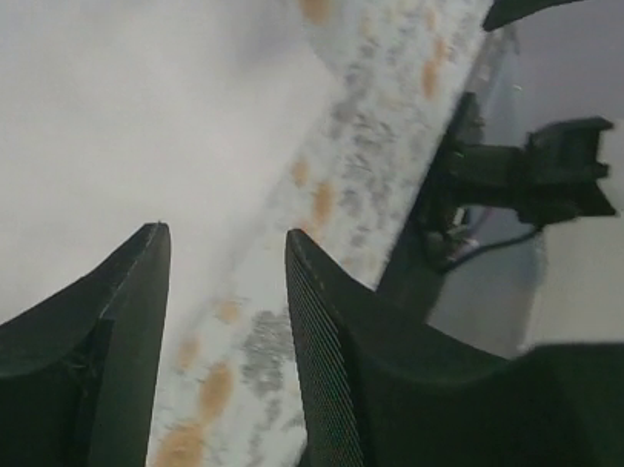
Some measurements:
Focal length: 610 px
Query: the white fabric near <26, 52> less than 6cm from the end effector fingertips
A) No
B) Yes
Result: A) No
